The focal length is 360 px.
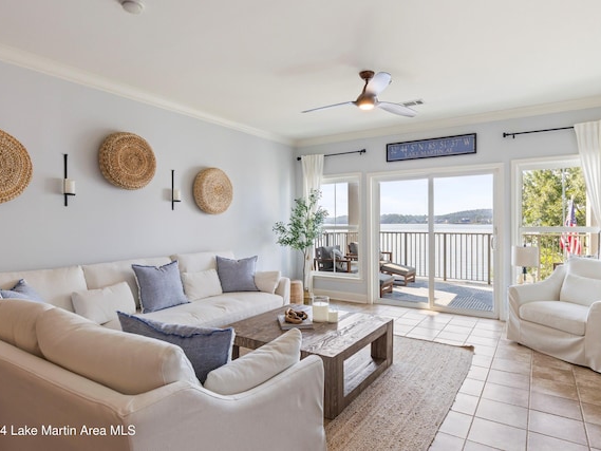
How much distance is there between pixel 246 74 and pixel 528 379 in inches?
139

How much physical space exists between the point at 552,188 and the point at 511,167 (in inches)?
20.5

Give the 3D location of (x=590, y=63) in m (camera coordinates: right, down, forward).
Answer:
(2.52, -1.40, 3.05)

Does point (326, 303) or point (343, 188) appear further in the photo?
point (343, 188)

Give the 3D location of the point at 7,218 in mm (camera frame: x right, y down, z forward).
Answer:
(-2341, -60, 2891)

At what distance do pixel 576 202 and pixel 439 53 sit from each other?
8.66ft

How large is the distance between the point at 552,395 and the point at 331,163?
162 inches

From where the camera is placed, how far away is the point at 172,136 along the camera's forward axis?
164 inches

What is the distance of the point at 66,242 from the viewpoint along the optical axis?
324 centimetres

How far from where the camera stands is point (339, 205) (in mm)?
5756

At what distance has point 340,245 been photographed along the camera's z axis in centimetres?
580

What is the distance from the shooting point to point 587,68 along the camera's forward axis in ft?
10.3

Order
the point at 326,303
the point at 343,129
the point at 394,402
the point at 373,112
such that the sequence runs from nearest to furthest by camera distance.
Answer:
the point at 394,402, the point at 326,303, the point at 373,112, the point at 343,129

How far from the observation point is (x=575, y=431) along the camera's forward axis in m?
2.08

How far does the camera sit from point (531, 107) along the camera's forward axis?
4177mm

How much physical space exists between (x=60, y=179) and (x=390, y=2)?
3.03m

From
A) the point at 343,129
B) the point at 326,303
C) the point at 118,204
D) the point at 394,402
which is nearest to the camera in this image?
the point at 394,402

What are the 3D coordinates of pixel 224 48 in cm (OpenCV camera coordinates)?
(-60, -140, 282)

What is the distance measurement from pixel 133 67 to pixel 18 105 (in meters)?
0.96

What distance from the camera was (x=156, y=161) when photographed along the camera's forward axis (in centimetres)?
399

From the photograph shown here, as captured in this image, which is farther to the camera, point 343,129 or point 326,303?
point 343,129

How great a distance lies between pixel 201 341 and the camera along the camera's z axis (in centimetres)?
138

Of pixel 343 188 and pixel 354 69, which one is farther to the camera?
pixel 343 188
